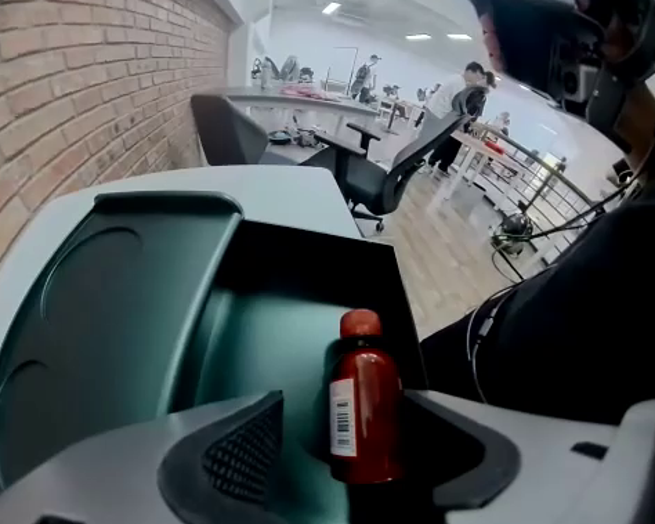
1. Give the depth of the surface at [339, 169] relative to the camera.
Roughly 974 mm.
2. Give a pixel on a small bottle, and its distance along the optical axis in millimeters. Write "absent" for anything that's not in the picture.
[362, 407], 80 mm
